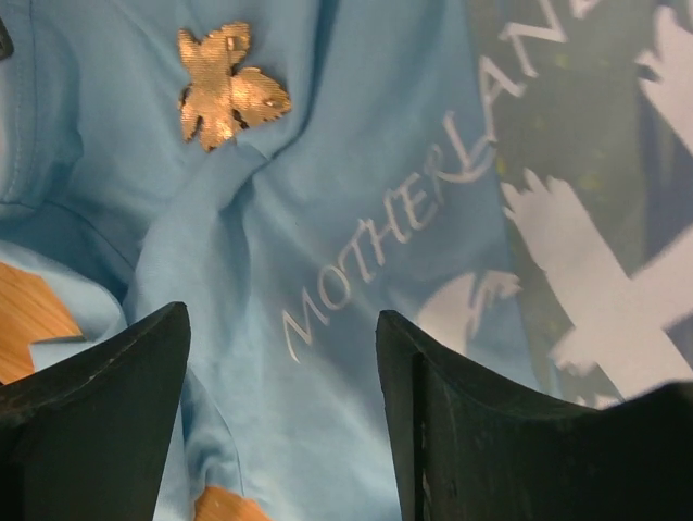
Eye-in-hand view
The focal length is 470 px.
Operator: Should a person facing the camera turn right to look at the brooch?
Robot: yes
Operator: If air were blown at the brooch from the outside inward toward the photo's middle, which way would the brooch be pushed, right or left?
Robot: right
